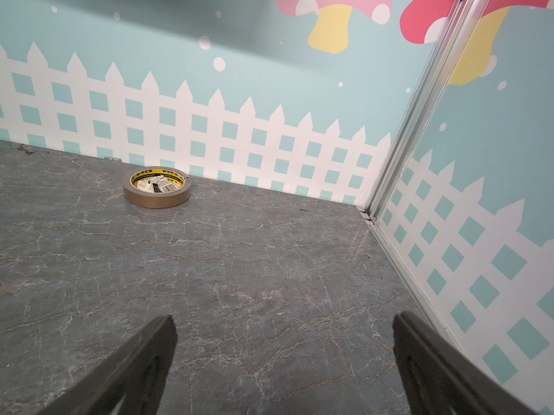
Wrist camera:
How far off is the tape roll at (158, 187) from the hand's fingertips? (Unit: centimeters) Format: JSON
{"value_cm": 36.4}
